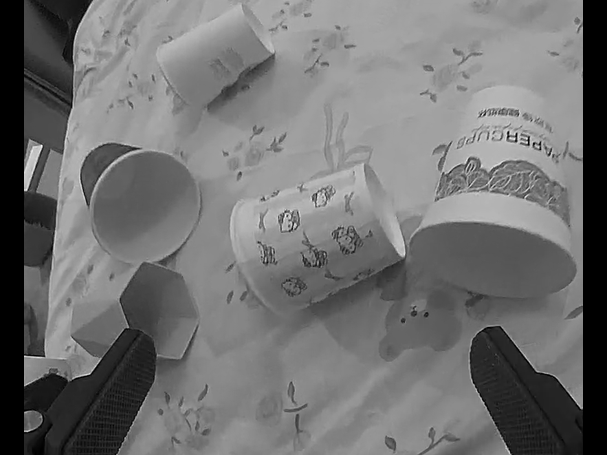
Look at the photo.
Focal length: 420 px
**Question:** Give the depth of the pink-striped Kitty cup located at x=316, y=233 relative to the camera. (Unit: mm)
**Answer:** around 195 millimeters

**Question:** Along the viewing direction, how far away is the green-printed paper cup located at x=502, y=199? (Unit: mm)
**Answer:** around 142 millimeters

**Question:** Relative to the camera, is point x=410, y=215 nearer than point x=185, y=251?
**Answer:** yes

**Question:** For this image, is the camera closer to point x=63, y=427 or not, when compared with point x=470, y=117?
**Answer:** yes

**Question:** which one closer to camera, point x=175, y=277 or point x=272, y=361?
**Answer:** point x=272, y=361

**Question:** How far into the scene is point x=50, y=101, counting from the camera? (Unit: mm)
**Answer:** around 587 millimeters

